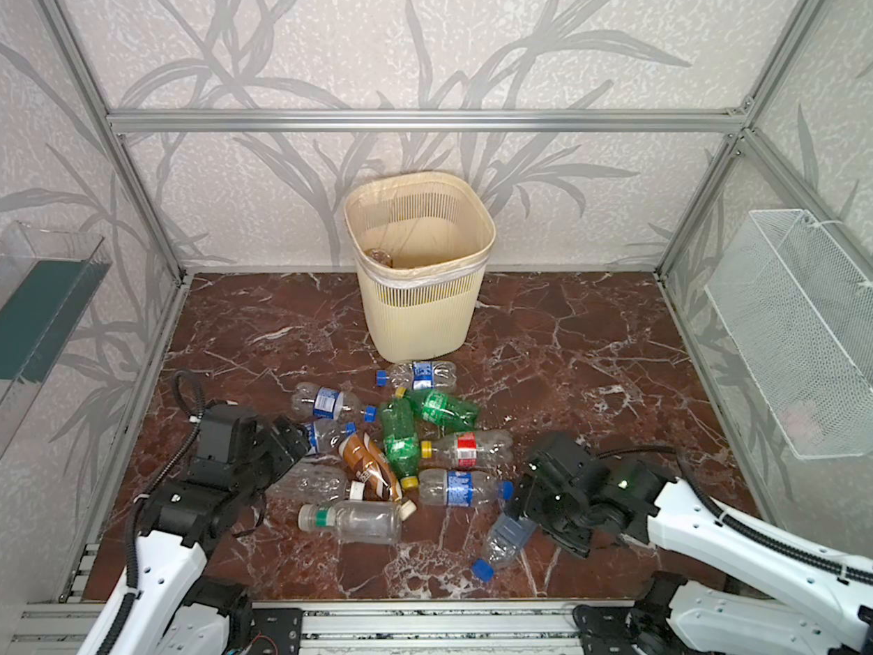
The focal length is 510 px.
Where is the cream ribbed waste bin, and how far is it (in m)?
(422, 243), 1.105 m
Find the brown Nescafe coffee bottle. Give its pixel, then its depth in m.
(362, 449), 0.883 m
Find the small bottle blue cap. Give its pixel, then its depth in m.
(413, 375), 1.010 m
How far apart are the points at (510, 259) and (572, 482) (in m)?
0.738
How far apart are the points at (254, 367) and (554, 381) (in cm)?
62.0
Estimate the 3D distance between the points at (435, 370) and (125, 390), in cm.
64.5
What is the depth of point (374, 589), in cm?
79.8
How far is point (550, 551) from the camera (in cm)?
83.4
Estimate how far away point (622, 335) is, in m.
1.124
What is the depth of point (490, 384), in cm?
104.1
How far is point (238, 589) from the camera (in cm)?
67.7
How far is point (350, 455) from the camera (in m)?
0.886
